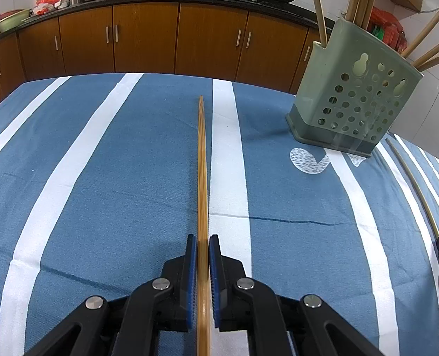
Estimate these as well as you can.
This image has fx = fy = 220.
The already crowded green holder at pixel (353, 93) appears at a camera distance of 7.1 in.
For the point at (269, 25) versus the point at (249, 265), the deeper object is the point at (269, 25).
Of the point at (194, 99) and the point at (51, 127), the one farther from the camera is the point at (194, 99).
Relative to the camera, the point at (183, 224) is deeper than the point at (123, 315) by 3.1 in.
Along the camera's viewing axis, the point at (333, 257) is 5.4 in out.
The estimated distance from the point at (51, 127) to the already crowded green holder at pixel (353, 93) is 12.6 in.
